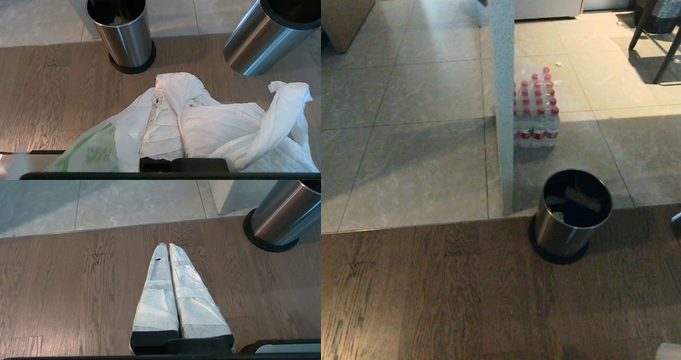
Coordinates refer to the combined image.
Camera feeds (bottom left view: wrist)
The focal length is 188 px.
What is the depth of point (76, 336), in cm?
66.5
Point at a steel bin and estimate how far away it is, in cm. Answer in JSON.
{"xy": [283, 211], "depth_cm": 61.8}
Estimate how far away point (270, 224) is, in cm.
68.9
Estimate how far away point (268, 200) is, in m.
0.668
